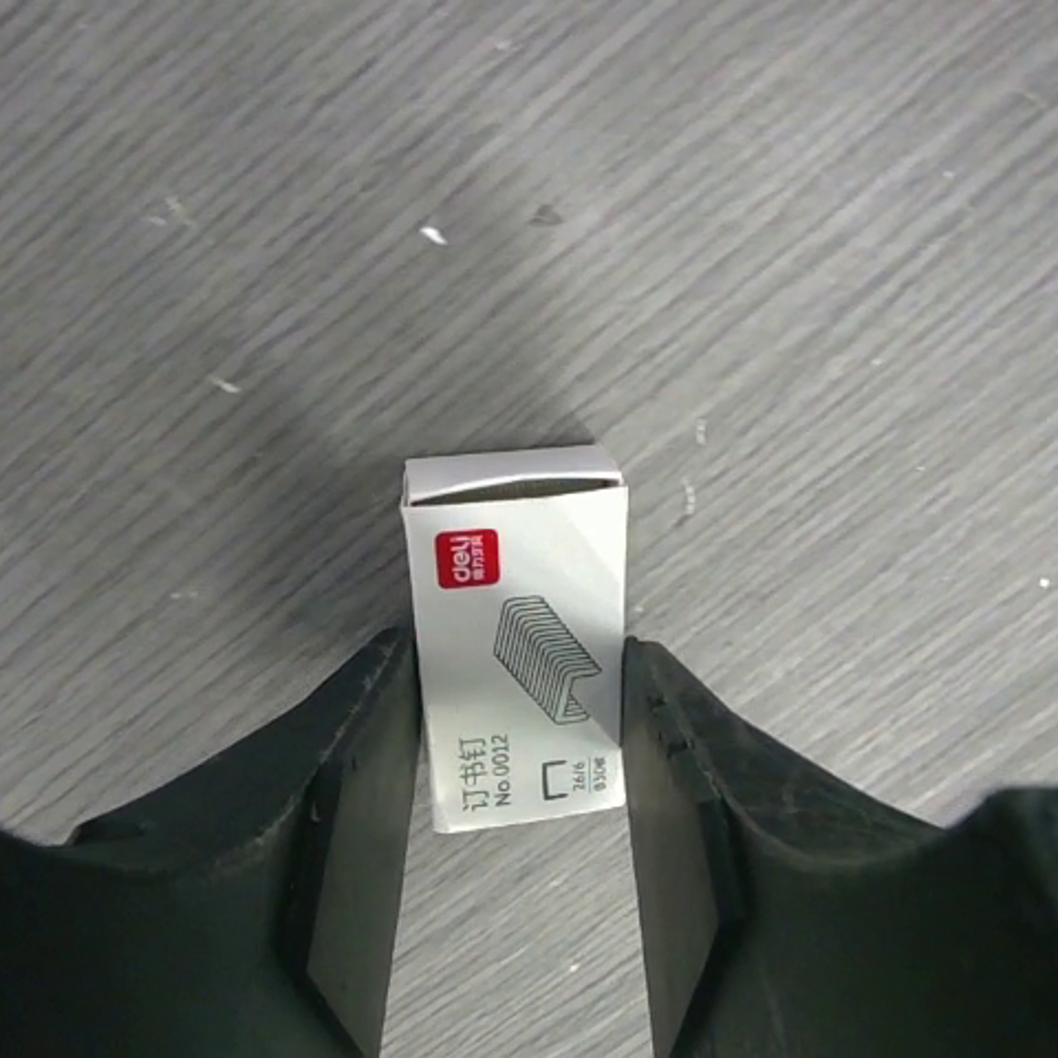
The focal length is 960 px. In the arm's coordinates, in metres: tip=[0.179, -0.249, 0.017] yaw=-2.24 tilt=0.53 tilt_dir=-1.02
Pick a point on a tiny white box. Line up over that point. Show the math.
Tiny white box: pixel (510, 512)
Going straight down, the gripper lands at: (513, 648)
Error right in the picture ≈ -0.003 m
Error up in the picture ≈ 0.027 m
Picture right, in the arm's axes = (cos(yaw), sin(yaw)) = (cos(-2.24), sin(-2.24)) = (-0.620, -0.784)
Picture up, in the arm's axes = (-sin(yaw), cos(yaw)) = (0.784, -0.620)
Move = error right × picture right + error up × picture up = -0.003 × (-0.620, -0.784) + 0.027 × (0.784, -0.620) = (0.023, -0.014) m
Target = tip + move = (0.179, -0.249) + (0.023, -0.014) = (0.202, -0.263) m
Distance to move = √(0.023² + (-0.014)²) = 0.027 m
Lined up before moving (within 0.02 m)? 0.027 ≥ 0.02, so no
